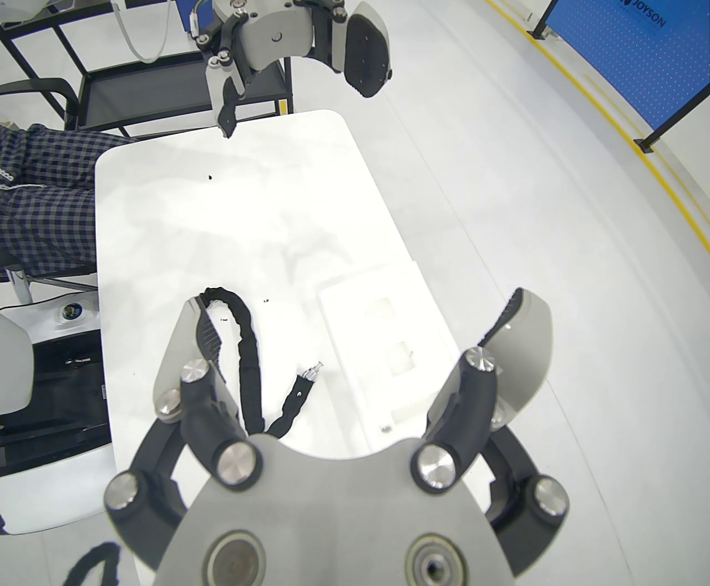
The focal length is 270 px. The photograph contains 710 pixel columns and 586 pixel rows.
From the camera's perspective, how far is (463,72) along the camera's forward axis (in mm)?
1943

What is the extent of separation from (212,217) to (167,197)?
0.112 m

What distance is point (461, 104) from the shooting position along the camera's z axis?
178.6 cm

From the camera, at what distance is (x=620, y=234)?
150.5cm

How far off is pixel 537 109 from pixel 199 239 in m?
2.536

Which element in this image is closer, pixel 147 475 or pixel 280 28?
pixel 147 475

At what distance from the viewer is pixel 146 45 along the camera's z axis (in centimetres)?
158.1

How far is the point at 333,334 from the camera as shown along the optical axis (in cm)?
45.9

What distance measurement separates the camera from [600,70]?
2.038 m

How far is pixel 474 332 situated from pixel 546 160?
1.383 metres

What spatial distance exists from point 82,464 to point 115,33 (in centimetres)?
261.2

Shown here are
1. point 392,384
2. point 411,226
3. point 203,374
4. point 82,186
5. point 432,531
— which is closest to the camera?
point 432,531

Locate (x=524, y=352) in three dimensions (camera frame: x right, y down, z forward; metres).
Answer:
(0.058, 0.023, 0.083)

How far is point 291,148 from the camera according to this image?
642 millimetres

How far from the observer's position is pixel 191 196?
564 mm

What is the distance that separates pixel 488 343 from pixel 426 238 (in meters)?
1.333

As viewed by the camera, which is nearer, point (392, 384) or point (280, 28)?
point (280, 28)

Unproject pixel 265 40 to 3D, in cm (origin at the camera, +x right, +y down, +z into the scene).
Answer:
(-6.2, -18.7, 19.7)

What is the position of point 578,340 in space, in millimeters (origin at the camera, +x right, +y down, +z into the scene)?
(1135, 289, 1212)

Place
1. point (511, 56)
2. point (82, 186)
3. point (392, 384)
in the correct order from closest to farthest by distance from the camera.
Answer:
point (392, 384)
point (82, 186)
point (511, 56)

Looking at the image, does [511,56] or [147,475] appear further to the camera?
[511,56]

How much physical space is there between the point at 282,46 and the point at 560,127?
252.3 centimetres

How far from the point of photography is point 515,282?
51.16 inches
